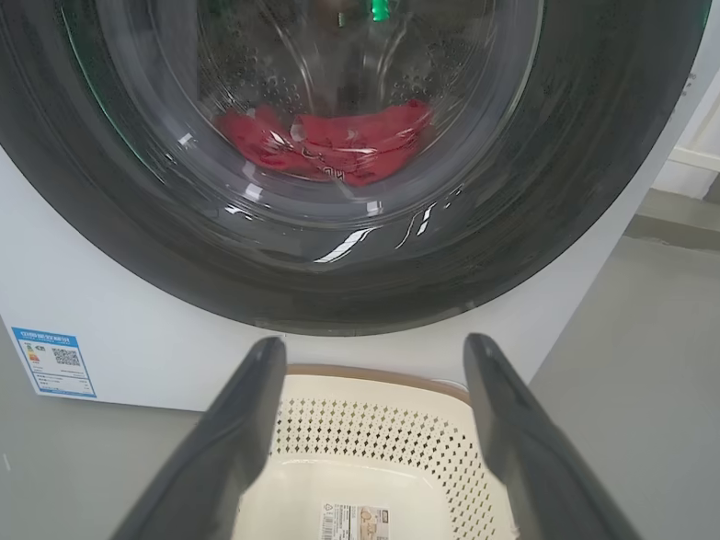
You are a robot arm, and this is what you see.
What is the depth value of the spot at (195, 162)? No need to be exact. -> 40 cm
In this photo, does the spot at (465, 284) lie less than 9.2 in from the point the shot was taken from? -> no
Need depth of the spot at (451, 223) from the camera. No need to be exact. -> 38 cm
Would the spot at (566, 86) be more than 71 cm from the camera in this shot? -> no
